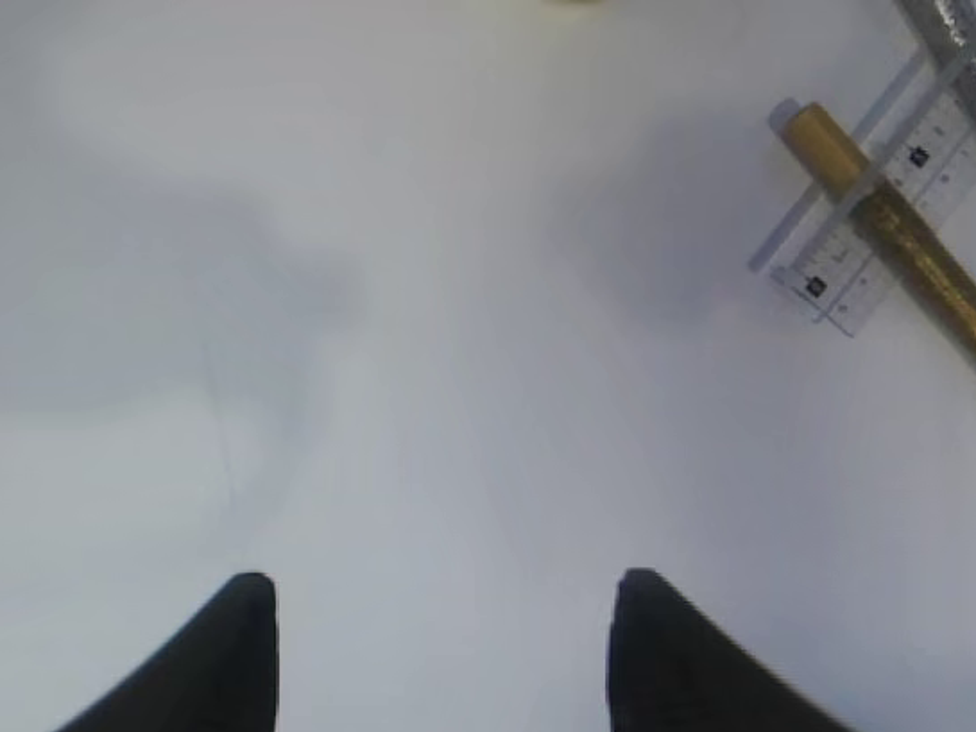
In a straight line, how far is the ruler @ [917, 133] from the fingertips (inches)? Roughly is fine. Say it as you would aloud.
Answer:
nine inches
